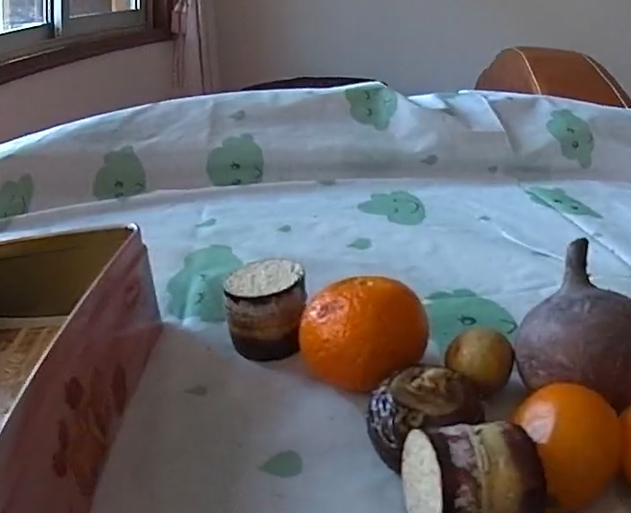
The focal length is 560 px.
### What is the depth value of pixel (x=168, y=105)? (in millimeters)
Estimated at 457 mm.

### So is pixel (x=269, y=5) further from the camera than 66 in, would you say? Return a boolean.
true

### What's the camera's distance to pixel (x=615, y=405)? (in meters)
It's 0.151 m away.

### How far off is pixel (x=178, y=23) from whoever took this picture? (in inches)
Roughly 87.0 in from the viewpoint.

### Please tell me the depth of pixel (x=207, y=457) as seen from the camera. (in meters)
It's roughly 0.169 m from the lens.

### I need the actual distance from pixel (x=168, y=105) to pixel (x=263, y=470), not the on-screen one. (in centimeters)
Looks like 37.3 cm.

